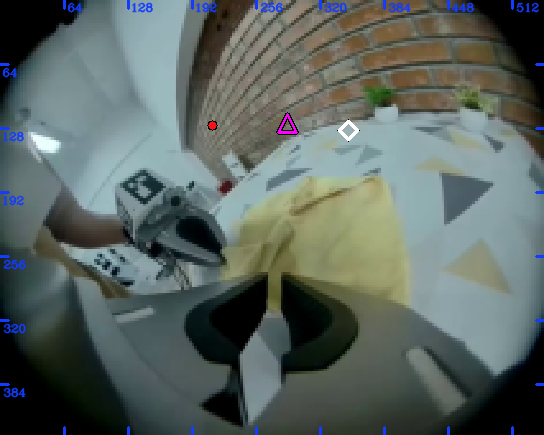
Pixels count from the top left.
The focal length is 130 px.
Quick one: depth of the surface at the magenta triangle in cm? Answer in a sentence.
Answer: The camera's distance to the surface at the magenta triangle comes out to 48.7 cm.
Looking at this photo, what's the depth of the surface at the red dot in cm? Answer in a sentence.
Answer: The depth at the surface at the red dot is 87.3 cm.
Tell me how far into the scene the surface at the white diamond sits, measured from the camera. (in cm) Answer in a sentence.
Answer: The surface at the white diamond lies at roughly 29.1 cm from the camera.
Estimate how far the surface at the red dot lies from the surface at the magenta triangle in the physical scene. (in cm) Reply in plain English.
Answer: Straight-line distance, the surface at the magenta triangle to the surface at the red dot: 76.6 cm.
